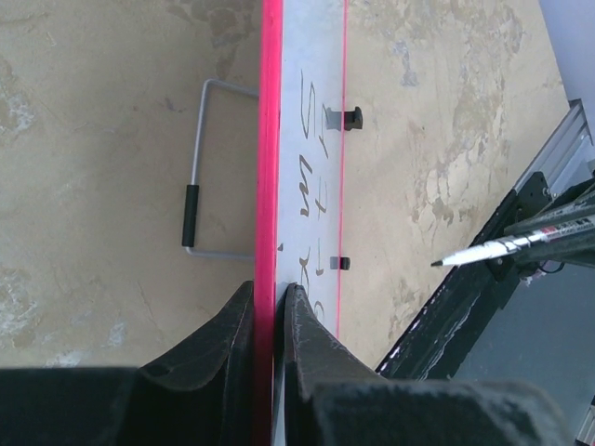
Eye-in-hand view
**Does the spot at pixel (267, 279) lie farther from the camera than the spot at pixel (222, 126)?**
no

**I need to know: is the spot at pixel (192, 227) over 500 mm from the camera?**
no

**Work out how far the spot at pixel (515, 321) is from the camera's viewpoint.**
633 mm

